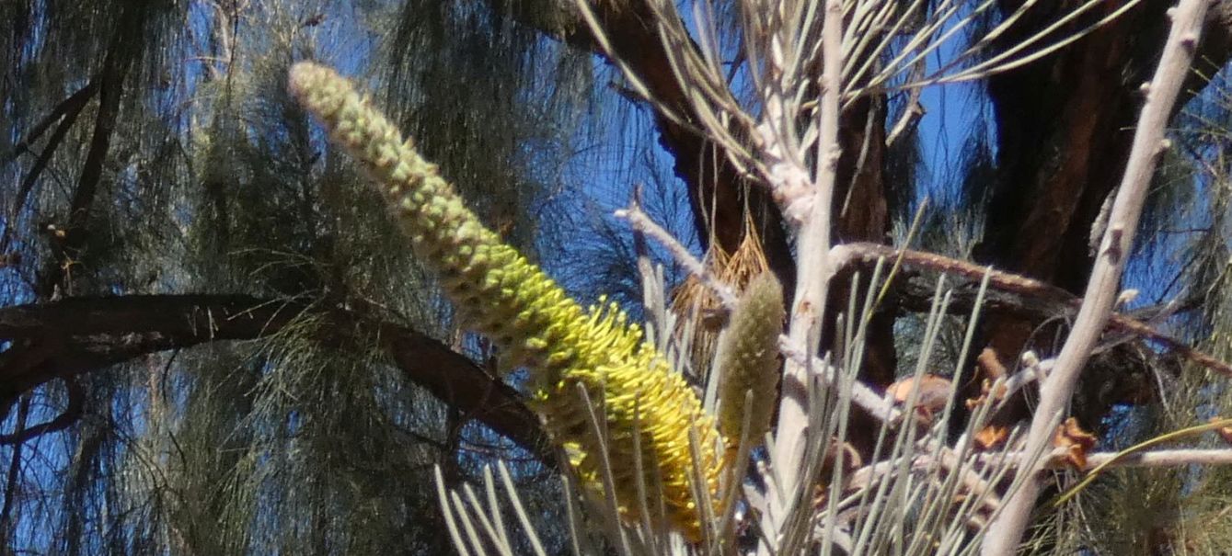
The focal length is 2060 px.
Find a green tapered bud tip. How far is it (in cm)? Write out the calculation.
Position in the image: (751, 359)
Endpoints: (734, 447), (764, 272)
Size in the image = sqrt((764 - 734)**2 + (447 - 272)**2) = 178 px
Physical size ~ 4.6 cm
Depth = focal length * physical size / size in the image = 2060 * 4.6 / 178 = 53.2 cm
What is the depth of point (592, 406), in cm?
52.0
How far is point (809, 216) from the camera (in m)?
0.67
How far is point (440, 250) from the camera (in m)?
0.50
